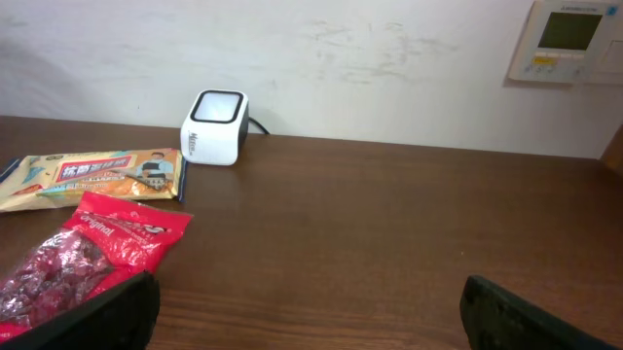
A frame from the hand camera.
Need to know: does aligning with the red snack bag near [111, 243] require a leftward move of the jaws? (yes/no)
Yes.
How far forward of the tool tip is the red snack bag near [111, 243], along the tool axis? Roughly is fine. Don't use digits.
Six inches.
